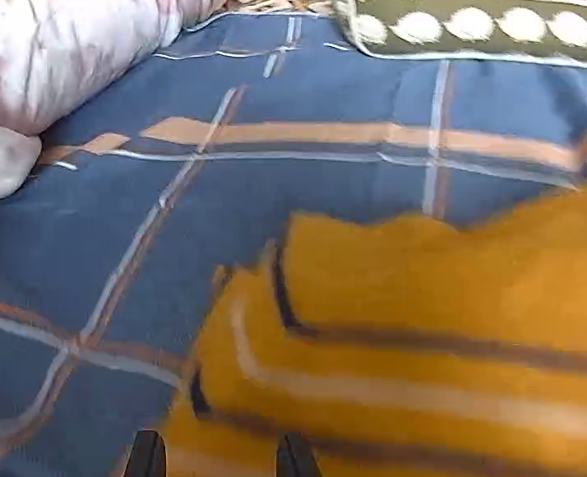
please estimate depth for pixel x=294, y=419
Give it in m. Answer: 0.158
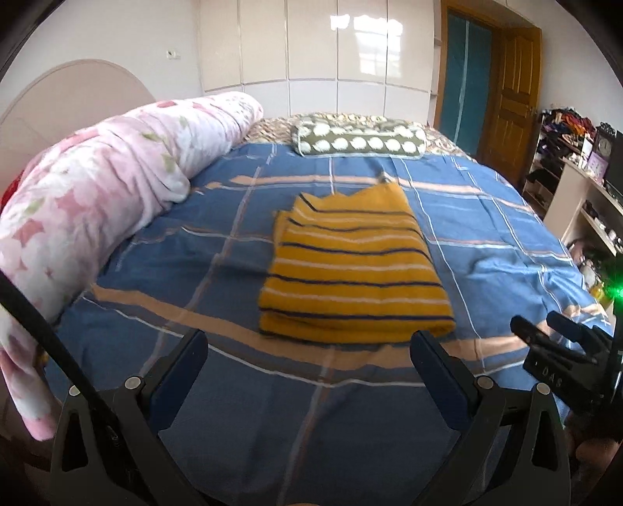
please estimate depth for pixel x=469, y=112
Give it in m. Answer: 2.192
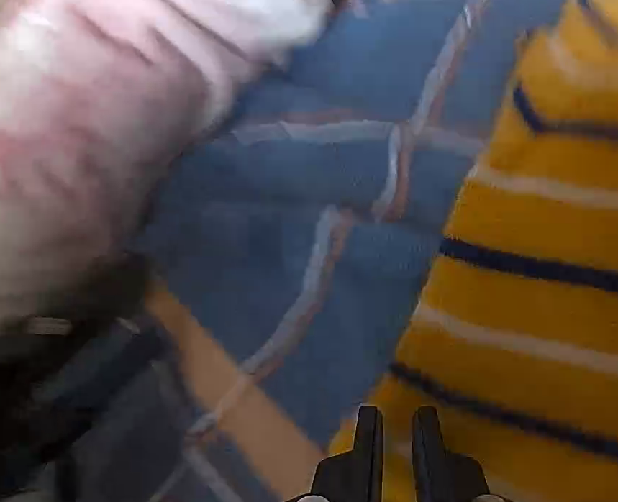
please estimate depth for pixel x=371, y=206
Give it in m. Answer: 0.195
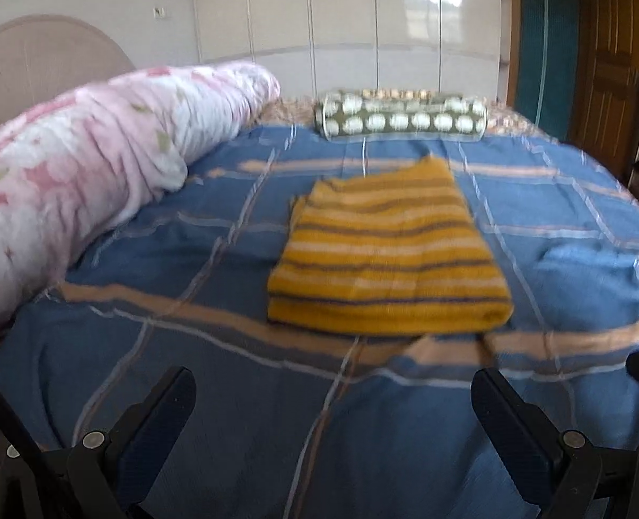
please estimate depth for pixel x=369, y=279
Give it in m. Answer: 0.279
